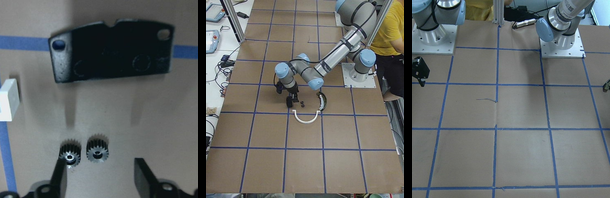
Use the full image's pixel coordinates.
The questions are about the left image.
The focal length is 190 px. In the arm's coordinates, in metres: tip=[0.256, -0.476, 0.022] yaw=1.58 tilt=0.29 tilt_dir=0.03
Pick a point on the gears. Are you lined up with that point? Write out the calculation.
Gears: at (97, 150)
Spot straight below the gripper: (98, 150)
Gap right in the picture ≈ -0.001 m
Gap up in the picture ≈ 0.001 m
Picture right, in the arm's axes = (cos(yaw), sin(yaw)) = (cos(1.58), sin(1.58)) = (-0.009, 1.000)
Picture up, in the arm's axes = (-sin(yaw), cos(yaw)) = (-1.000, -0.009)
Move = gap right · picture right + gap up · picture up = -0.001 · (-0.009, 1.000) + 0.001 · (-1.000, -0.009) = (-0.001, -0.001) m
New position = tip + move = (0.256, -0.476) + (-0.001, -0.001) = (0.255, -0.477) m
Length of the move = √((-0.001)² + (-0.001)²) = 0.001 m
Lined up (within 0.02 m)? 0.001 < 0.02, so yes
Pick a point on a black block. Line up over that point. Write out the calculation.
Black block: at (112, 51)
Spot straight below the gripper: (98, 150)
Gap right in the picture ≈ 0.010 m
Gap up in the picture ≈ 0.093 m
Picture right, in the arm's axes = (cos(yaw), sin(yaw)) = (cos(1.58), sin(1.58)) = (-0.009, 1.000)
Picture up, in the arm's axes = (-sin(yaw), cos(yaw)) = (-1.000, -0.009)
Move = gap right · picture right + gap up · picture up = 0.010 · (-0.009, 1.000) + 0.093 · (-1.000, -0.009) = (-0.093, 0.009) m
New position = tip + move = (0.256, -0.476) + (-0.093, 0.009) = (0.163, -0.467) m
Length of the move = √((-0.093)² + 0.009²) = 0.093 m
Lined up before the move (within 0.02 m)? 0.093 ≥ 0.02, so no
